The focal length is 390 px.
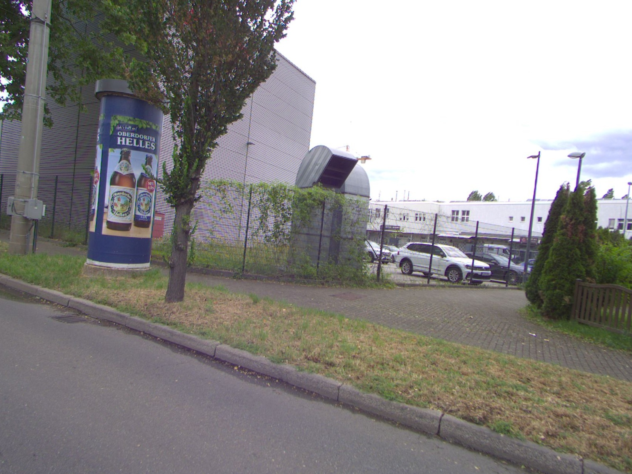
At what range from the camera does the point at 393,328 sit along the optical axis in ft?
23.2

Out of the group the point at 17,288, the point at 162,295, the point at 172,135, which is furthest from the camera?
the point at 17,288

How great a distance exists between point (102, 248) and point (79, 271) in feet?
2.27

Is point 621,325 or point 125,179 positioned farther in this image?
point 621,325

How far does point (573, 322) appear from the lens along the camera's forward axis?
30.8ft

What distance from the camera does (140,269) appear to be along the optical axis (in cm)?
870

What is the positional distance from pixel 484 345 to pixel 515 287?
45.0 ft

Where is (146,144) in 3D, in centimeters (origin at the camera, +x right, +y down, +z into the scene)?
(-381, -199, 866)

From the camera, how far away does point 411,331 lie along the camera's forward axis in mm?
7101

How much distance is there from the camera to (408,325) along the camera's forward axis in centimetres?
774

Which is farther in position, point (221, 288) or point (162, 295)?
point (221, 288)

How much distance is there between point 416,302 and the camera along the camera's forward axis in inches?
426

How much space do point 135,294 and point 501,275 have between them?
1879cm

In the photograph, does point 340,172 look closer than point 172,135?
No

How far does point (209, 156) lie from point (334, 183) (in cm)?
731

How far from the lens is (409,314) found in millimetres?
8971

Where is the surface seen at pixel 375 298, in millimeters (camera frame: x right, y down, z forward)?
(1600, 1608, 10679)

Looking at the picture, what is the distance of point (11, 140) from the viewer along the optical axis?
23755 mm

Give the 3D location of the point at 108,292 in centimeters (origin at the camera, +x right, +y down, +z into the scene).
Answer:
(-376, 98, 686)

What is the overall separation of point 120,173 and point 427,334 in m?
7.05

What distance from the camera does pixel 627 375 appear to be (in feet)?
19.4

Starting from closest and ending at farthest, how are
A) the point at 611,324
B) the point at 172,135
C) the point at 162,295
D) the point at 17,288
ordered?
the point at 172,135
the point at 162,295
the point at 17,288
the point at 611,324

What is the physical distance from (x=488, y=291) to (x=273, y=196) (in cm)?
955
